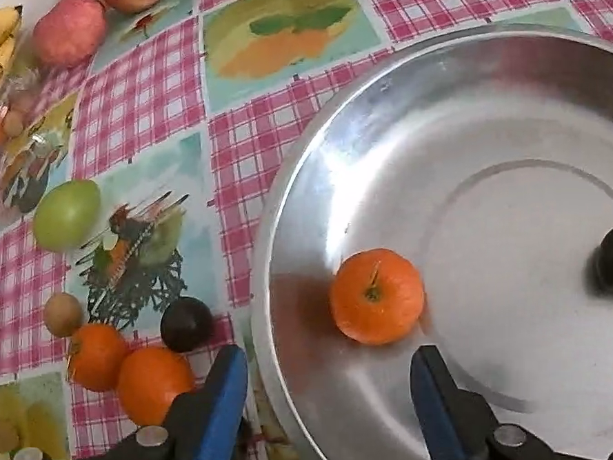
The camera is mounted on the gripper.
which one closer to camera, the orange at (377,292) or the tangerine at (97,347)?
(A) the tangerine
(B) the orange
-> B
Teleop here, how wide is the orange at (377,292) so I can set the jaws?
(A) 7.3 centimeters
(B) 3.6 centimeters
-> B
